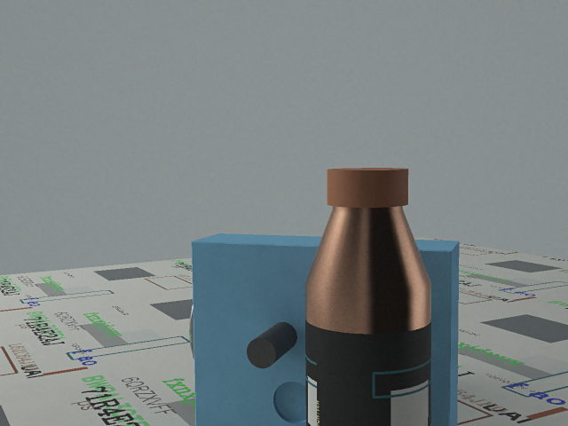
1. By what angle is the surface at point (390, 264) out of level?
Approximately 69 deg
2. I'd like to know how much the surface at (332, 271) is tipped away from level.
Approximately 69 deg
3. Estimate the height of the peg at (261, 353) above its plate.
Approximately 29 millimeters
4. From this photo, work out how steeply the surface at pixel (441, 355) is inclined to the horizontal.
Approximately 90 deg
